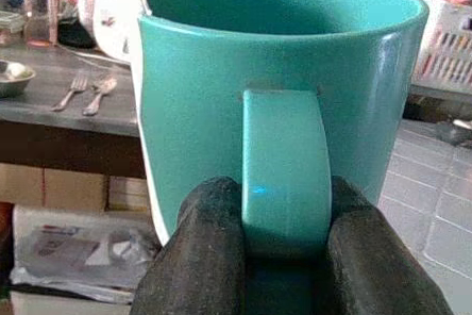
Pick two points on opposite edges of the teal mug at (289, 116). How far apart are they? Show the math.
Actual size: about 7.0 cm
Edge pixels: (135, 91), (394, 133)
Size in the image = sqrt((394 - 135)^2 + (133 - 91)^2) = 262 px
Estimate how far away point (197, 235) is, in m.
0.068
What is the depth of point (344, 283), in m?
0.062
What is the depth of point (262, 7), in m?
0.163
